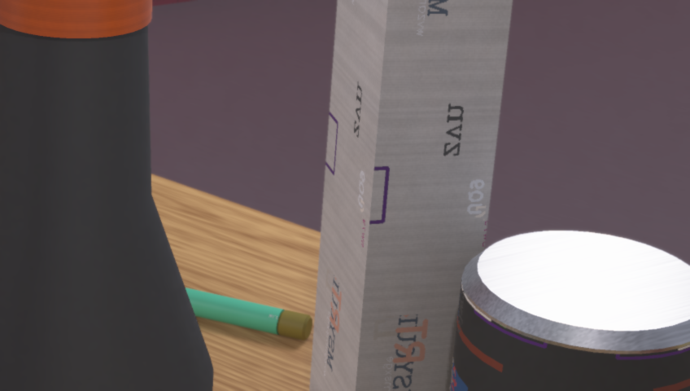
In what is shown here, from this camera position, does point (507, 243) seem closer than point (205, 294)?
Yes

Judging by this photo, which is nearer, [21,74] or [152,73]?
[21,74]

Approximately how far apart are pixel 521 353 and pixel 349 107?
0.104 meters

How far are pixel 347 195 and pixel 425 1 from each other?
7.4 centimetres

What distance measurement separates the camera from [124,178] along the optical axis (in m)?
0.315

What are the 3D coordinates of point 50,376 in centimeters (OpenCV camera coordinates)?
(-5.6, 3.4, 31.4)

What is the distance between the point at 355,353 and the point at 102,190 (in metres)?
0.213

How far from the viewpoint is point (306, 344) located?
0.658m

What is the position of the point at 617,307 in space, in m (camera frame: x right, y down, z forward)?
(0.075, 0.031, 0.454)

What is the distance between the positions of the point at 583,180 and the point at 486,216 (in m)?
2.201

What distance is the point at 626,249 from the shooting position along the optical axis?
49.1cm

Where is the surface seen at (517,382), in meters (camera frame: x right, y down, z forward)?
(0.047, 0.051, 0.450)

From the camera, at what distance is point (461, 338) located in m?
0.470

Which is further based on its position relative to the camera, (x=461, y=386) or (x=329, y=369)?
(x=329, y=369)

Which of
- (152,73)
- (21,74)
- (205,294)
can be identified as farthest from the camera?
(152,73)

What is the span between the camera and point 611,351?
0.438 meters

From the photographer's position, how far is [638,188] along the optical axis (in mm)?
2661

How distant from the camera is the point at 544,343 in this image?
1.450 feet

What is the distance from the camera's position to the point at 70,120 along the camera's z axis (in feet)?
1.002

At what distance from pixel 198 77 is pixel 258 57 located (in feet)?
0.589

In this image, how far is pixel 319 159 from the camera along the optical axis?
105.50 inches

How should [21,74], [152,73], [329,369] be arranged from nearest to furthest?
1. [21,74]
2. [329,369]
3. [152,73]

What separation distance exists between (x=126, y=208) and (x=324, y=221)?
22.6 cm
